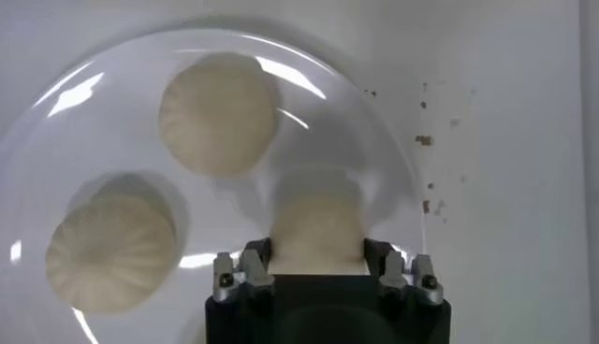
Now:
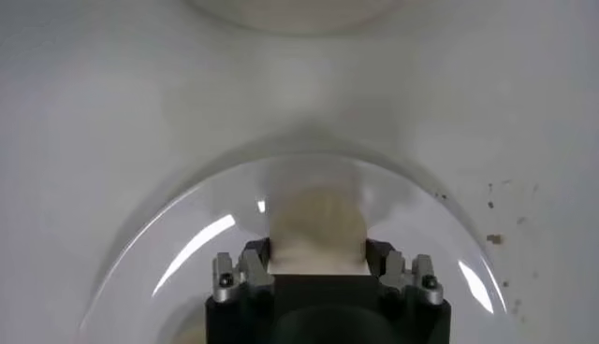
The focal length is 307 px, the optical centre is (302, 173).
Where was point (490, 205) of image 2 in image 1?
[423, 105]
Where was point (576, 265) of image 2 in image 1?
[505, 172]
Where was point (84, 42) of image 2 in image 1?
out of view
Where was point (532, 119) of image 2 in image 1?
[477, 17]
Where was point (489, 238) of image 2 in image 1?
[417, 139]
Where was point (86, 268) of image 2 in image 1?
out of view
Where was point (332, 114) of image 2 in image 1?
out of view
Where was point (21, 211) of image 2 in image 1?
out of view
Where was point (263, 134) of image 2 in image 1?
[182, 17]
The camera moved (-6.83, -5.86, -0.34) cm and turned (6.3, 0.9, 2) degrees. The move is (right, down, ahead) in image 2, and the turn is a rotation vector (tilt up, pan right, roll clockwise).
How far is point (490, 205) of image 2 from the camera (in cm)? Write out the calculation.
Match in image 1: (423, 105)
Lens distortion: small
Without the rotation = (423, 105) rotated by (-6.3, -0.9, -2) degrees = (413, 136)
Disparity in x = 413 - 490 = -77 px
Pixels from centre = 413 - 302 = 111 px
Depth = (focal length * move right - pixels from centre * move ahead) / disparity = (307 * (-6.83) - 111 * (-0.34)) / (-77) = (-2096.81 - (-37.74)) / (-77) = -2059.07 / (-77) = 26.7 cm
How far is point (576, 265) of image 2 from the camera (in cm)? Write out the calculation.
Match in image 1: (505, 172)
Lens distortion: small
Without the rotation = (505, 172) rotated by (-6.3, -0.9, -2) degrees = (499, 199)
Disparity in x = 499 - 576 = -77 px
Pixels from centre = 499 - 302 = 197 px
Depth = (focal length * move right - pixels from centre * move ahead) / disparity = (307 * (-6.83) - 197 * (-0.34)) / (-77) = (-2096.81 - (-66.98)) / (-77) = -2029.83 / (-77) = 26.4 cm
